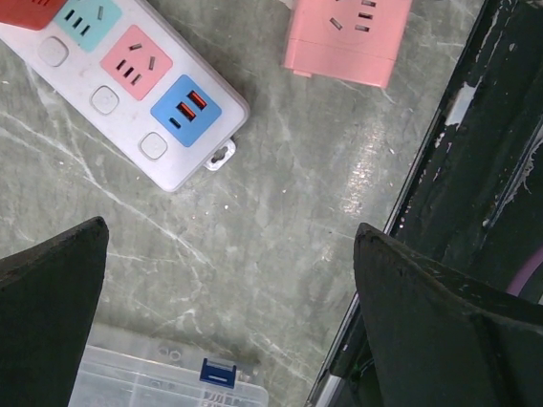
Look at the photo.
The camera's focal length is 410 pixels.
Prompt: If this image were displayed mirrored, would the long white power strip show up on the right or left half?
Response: right

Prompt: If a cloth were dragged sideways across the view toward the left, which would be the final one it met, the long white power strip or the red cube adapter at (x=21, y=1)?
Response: the red cube adapter

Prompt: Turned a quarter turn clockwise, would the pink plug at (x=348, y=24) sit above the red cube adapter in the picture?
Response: no

